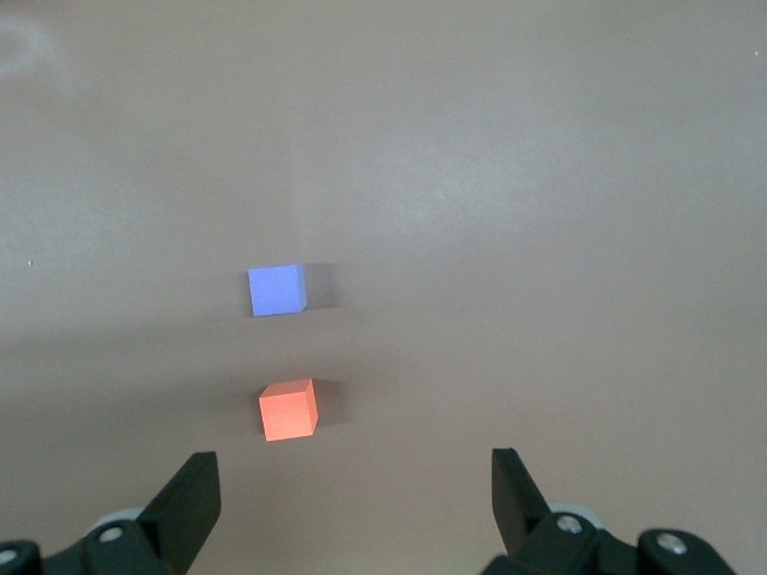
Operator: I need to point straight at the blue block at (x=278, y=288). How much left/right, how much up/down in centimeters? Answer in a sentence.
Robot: Aligning the claw with the blue block at (x=278, y=288) in the end effector's frame takes 11.9 centimetres left and 1.3 centimetres up.
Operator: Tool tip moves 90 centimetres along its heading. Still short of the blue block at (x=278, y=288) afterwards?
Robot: no
